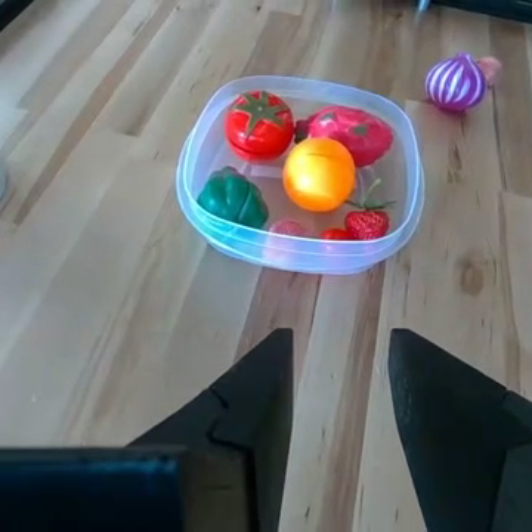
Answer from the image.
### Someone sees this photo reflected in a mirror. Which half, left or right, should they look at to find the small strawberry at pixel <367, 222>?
left

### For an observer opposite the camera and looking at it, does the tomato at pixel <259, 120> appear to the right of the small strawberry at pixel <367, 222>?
yes

